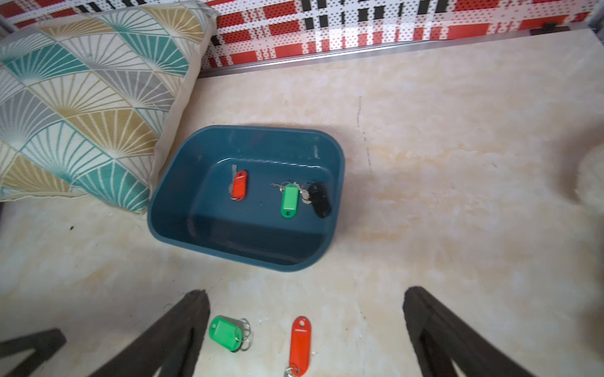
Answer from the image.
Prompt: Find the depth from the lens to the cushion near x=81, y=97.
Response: About 0.280 m.

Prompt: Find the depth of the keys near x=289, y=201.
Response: About 0.305 m.

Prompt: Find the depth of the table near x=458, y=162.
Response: About 0.289 m.

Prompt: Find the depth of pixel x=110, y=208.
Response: About 0.376 m.

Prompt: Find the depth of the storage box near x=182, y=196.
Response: About 0.319 m.

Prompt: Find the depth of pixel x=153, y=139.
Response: About 0.313 m.

